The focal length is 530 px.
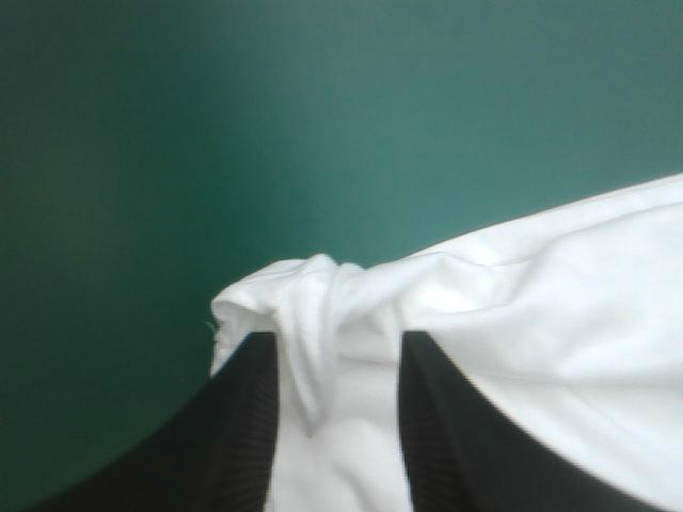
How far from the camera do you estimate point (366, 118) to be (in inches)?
10.31

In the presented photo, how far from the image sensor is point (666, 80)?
0.251 metres

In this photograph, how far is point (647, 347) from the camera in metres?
0.222

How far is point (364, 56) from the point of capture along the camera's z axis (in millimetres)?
267

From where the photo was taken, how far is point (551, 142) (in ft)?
0.827

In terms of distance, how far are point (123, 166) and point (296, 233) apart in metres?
0.095

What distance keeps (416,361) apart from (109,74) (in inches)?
9.74

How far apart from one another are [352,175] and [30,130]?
0.170 m

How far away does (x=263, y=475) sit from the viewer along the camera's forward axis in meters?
0.101

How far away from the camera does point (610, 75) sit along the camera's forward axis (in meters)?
0.253

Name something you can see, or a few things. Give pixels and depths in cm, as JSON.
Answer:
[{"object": "teal-green cover", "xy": [161, 161], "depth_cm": 26.7}]

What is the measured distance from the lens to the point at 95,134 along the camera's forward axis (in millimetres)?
273

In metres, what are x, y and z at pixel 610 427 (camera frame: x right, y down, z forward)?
(0.118, 0.085, 0.230)

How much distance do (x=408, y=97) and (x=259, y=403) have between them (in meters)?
0.199

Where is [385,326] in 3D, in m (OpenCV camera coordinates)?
(0.021, 0.041, 0.223)
